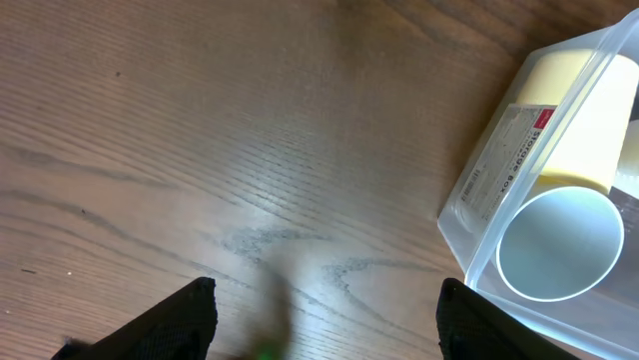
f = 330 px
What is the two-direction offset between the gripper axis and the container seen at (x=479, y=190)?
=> The sideways and vertical offset from the gripper's axis to the container seen at (x=479, y=190) is 11.6 centimetres right and 3.9 centimetres down.
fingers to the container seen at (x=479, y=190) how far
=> Straight-line range from the fingertips to the container seen at (x=479, y=190): 18.6 centimetres.
